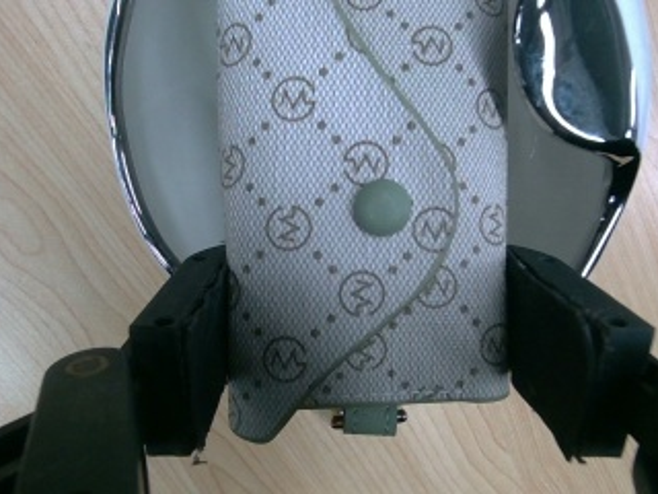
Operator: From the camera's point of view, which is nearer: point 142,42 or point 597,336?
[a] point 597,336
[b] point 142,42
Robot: a
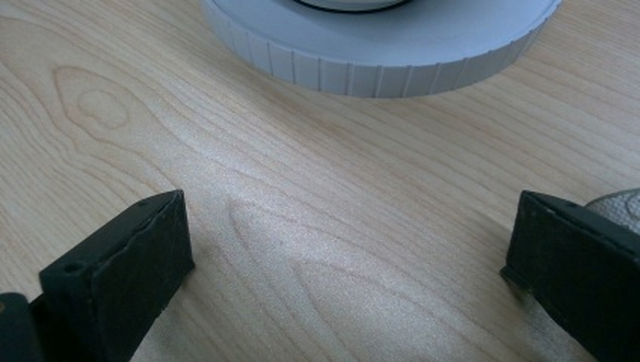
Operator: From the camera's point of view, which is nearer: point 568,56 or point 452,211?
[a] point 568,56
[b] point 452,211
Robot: b
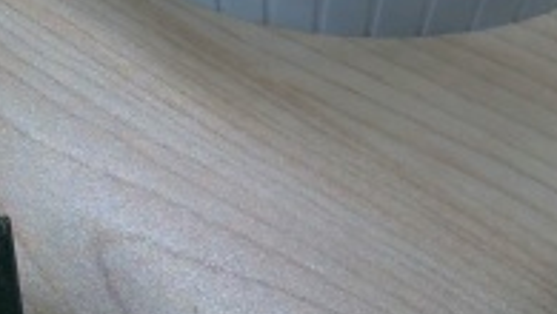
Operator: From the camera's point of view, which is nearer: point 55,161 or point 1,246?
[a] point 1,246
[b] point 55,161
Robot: a
